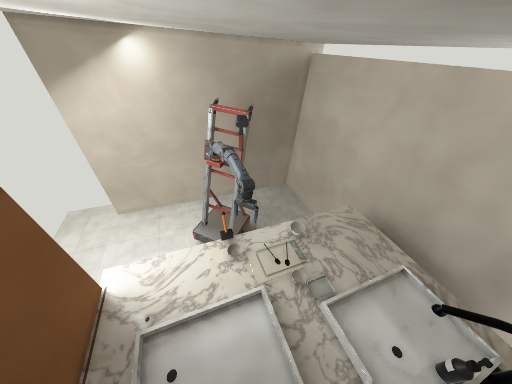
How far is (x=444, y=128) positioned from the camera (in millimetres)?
1260

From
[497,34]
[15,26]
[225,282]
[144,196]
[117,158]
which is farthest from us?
[144,196]

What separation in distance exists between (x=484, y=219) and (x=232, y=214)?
6.396ft

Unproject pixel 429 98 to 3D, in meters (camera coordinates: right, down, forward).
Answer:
(1.239, -0.668, 1.306)

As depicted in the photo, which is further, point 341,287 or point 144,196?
point 144,196

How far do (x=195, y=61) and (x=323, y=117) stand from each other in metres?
1.59

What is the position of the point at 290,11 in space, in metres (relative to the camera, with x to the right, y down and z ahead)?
(0.100, -0.525, 0.531)

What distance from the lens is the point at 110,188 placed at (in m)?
2.37

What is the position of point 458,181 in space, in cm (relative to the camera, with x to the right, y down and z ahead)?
(137.6, -7.1, 124.2)

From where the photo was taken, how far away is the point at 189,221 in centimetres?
261.6

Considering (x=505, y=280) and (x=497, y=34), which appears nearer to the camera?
(x=497, y=34)

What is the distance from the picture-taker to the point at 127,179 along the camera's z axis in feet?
7.80

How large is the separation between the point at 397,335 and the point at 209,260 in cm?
109.3

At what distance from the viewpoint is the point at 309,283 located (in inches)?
43.98

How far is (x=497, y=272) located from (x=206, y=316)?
5.873 ft

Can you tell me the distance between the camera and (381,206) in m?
1.79

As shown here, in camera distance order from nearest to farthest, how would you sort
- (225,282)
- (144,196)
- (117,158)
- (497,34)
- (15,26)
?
(497,34) → (225,282) → (15,26) → (117,158) → (144,196)

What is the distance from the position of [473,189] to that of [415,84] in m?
0.84

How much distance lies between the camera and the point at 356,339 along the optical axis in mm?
902

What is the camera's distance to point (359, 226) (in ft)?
4.99

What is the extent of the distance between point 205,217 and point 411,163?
2.11 meters

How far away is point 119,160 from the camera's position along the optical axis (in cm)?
220.8

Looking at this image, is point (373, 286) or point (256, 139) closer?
point (373, 286)
